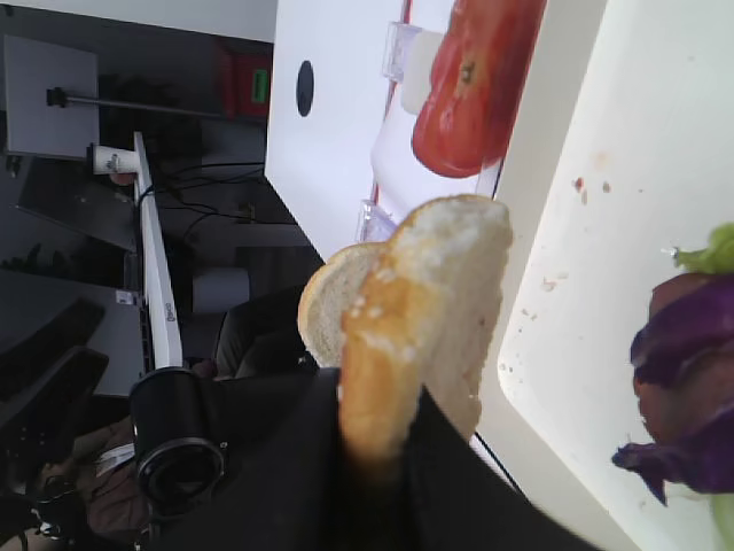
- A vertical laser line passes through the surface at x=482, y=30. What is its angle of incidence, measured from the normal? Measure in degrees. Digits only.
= 77
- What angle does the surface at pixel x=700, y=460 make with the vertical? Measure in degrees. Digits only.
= 57
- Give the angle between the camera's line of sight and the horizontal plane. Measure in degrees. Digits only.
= 24
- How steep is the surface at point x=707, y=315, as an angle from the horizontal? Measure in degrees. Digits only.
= 9
